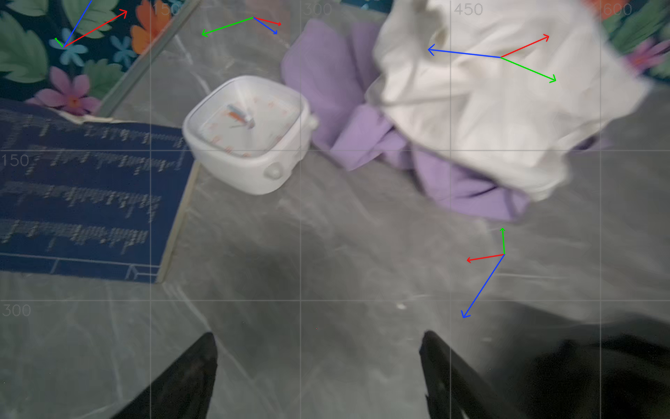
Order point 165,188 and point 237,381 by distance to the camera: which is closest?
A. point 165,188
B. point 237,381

B

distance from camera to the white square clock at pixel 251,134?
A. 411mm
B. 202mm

B

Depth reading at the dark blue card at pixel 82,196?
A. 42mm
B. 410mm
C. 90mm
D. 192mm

D

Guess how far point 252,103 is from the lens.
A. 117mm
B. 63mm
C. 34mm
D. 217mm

D

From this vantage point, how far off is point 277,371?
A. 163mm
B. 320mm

A

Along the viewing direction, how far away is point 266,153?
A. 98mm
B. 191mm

B

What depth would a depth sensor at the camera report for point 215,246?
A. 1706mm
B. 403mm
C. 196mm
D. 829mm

C

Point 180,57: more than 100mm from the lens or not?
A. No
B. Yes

B

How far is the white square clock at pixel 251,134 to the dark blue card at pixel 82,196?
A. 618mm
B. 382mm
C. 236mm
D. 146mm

D

